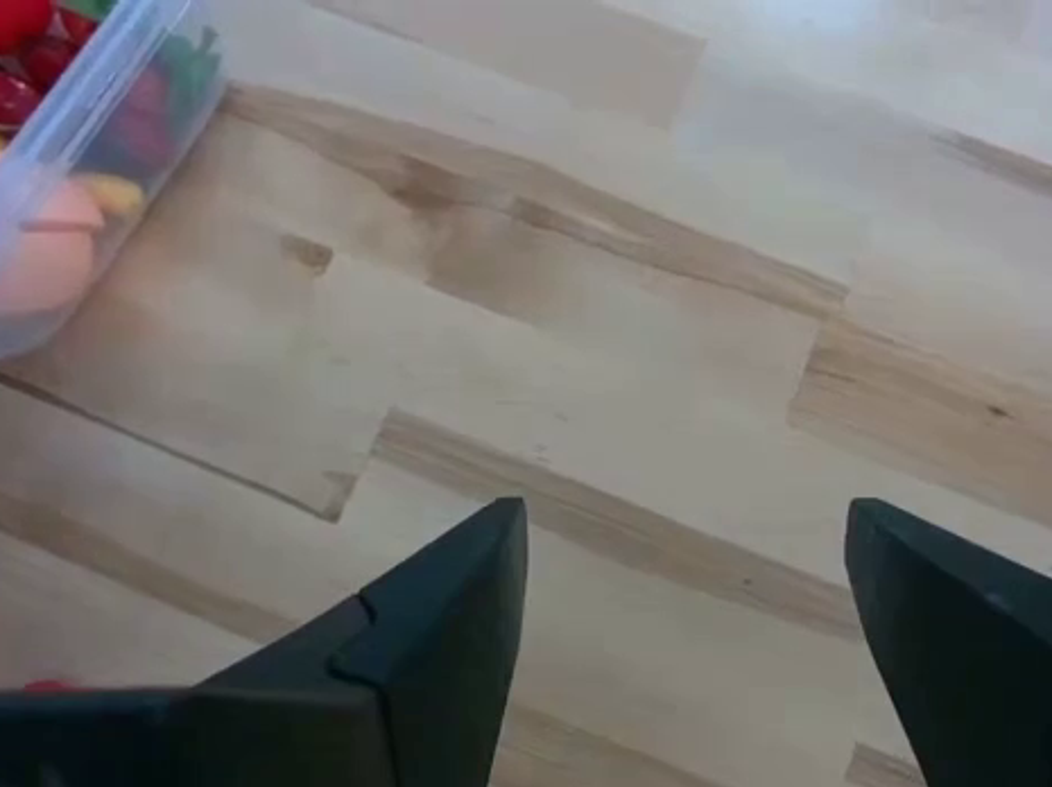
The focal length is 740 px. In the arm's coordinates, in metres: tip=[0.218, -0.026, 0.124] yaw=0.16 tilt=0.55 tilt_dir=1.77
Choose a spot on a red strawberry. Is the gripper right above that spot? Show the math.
Red strawberry: at (48, 53)
Where the gripper would land: (681, 542)
Offset right in the picture: about -0.222 m
Offset up in the picture: about 0.169 m
Picture right, in the arm's axes = (cos(yaw), sin(yaw)) = (cos(0.16), sin(0.16)) = (0.987, 0.159)
Picture up, in the arm's axes = (-sin(yaw), cos(yaw)) = (-0.159, 0.987)
Move = offset right * picture right + offset up * picture up = -0.222 * (0.987, 0.159) + 0.169 * (-0.159, 0.987) = (-0.246, 0.132) m
Target = tip + move = (0.218, -0.026) + (-0.246, 0.132) = (-0.028, 0.106) m
Distance to move = sqrt((-0.246)^2 + 0.132^2) = 0.279 m
Lined up (within 0.02 m)? 0.279 >= 0.02, so no
